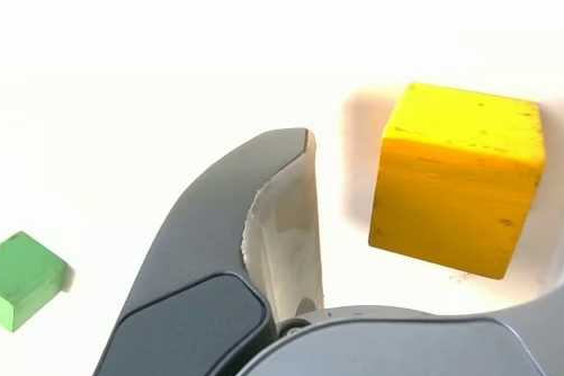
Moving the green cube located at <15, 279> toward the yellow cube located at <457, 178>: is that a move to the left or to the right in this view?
Right
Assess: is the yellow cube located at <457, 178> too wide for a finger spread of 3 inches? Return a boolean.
False
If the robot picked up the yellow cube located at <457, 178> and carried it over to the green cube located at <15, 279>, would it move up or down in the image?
Down
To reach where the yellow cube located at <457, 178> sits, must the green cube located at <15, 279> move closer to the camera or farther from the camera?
Closer
